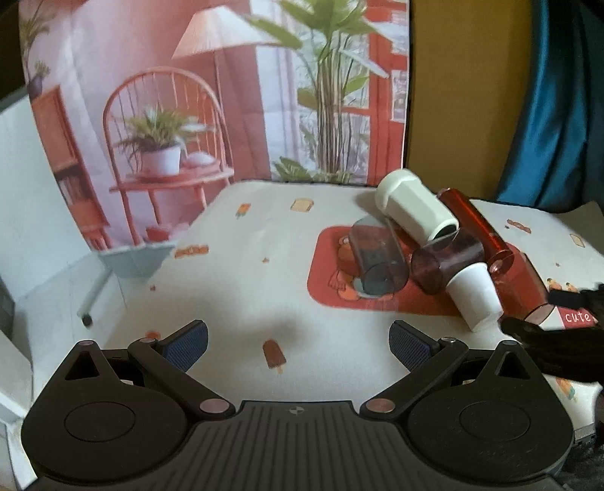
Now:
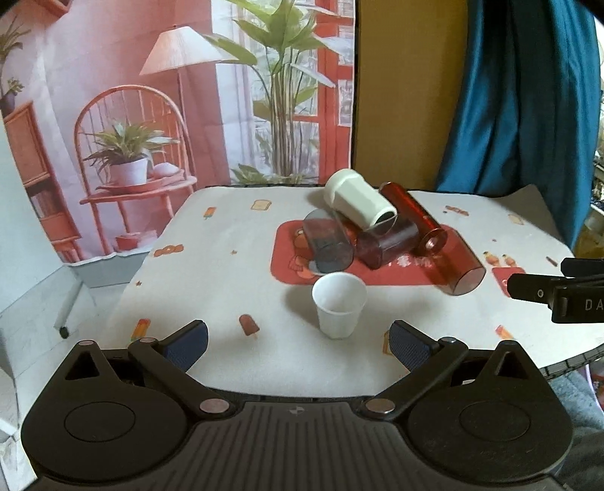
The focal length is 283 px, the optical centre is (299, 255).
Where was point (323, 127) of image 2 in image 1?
[375, 121]
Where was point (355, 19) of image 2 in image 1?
[409, 4]
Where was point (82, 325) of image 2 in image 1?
[108, 314]
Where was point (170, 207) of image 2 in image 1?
[204, 199]
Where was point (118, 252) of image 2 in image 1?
[148, 243]
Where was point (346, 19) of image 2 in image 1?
[399, 3]
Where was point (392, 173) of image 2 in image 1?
[447, 176]
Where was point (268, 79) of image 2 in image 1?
[314, 66]
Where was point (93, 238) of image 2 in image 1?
[122, 227]
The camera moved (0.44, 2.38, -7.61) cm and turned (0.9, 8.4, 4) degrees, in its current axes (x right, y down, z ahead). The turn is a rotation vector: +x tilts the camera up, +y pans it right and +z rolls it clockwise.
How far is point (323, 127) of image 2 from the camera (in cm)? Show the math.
In image 1: (375, 121)
Lens distortion: too large to triangulate
Depth by eye ≈ 75.7 cm
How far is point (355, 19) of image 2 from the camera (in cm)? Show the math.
In image 1: (409, 4)
Lens distortion: too large to triangulate
Depth by eye ≈ 55.2 cm
